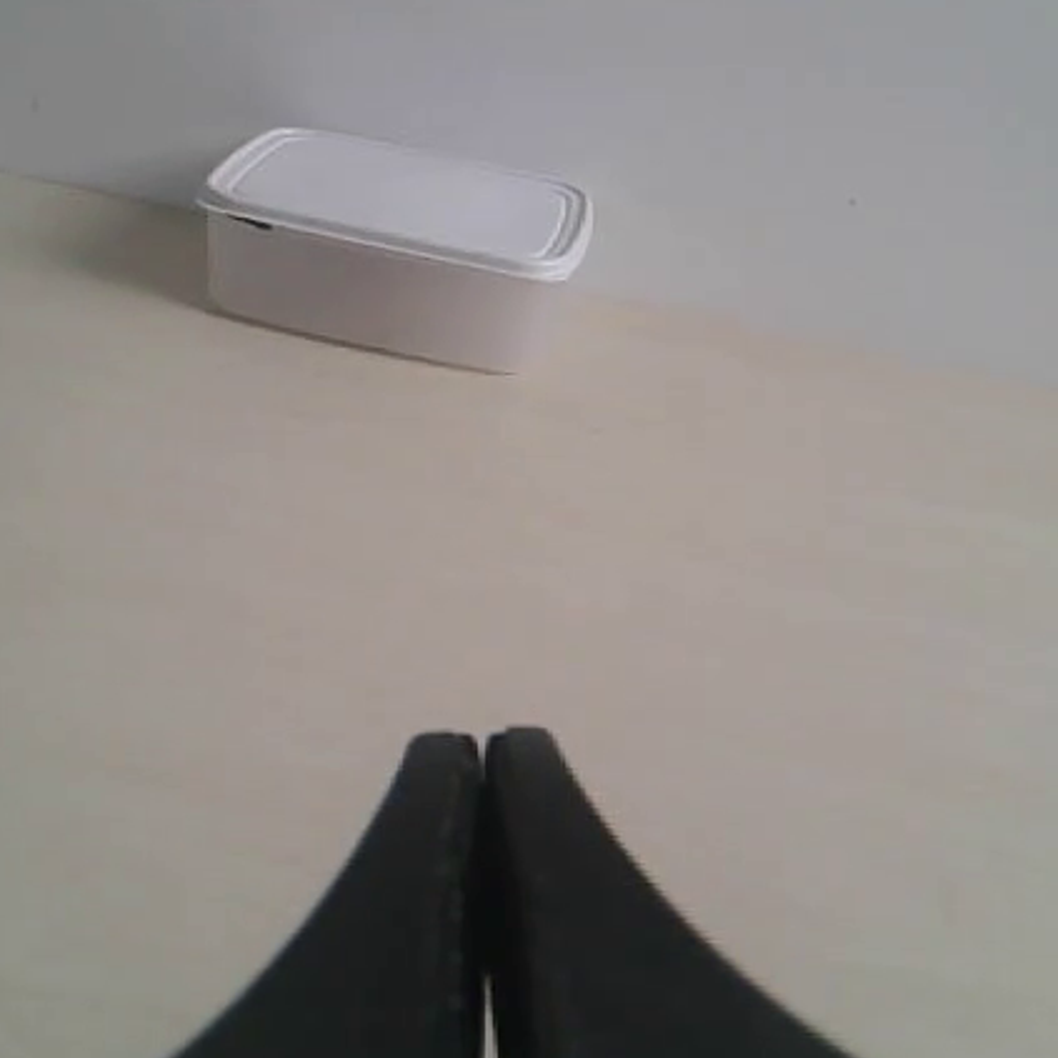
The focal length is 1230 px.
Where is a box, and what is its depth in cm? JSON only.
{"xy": [398, 251], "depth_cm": 58.0}
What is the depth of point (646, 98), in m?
0.649
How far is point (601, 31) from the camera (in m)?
0.634
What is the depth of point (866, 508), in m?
0.558
